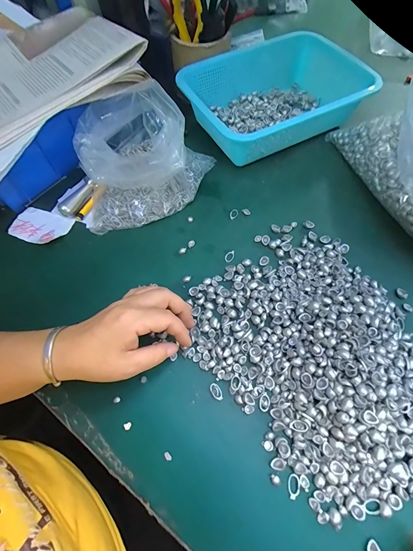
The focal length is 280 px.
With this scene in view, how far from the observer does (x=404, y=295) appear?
329 mm

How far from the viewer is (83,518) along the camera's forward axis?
253 mm

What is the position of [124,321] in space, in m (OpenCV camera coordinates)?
(-0.072, 0.041, 0.250)

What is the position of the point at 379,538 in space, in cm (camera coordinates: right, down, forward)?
(13.9, 21.1, 22.8)

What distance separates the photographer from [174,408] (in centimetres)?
28.2

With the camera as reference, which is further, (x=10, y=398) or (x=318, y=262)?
(x=318, y=262)

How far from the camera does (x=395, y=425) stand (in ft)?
0.851

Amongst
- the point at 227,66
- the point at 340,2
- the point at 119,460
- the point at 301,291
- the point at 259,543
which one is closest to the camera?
the point at 259,543

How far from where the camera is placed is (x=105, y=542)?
10.05 inches

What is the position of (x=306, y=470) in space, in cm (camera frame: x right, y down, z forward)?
(8.8, 17.2, 25.1)

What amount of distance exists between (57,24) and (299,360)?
0.589 metres

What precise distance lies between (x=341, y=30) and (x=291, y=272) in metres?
0.620

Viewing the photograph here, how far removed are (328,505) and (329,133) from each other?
0.485m

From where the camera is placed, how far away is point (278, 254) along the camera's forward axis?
0.360m

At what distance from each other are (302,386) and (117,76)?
42.9 cm

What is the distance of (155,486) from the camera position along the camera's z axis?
0.252 m

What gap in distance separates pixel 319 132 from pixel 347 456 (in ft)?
1.442

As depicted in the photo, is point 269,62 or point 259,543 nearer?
point 259,543

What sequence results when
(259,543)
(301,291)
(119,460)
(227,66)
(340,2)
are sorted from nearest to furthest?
(259,543) → (119,460) → (301,291) → (227,66) → (340,2)

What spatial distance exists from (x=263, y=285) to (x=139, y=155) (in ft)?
0.673

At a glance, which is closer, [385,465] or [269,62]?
[385,465]

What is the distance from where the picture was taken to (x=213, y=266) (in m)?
0.353

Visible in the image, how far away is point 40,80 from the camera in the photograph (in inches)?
12.91
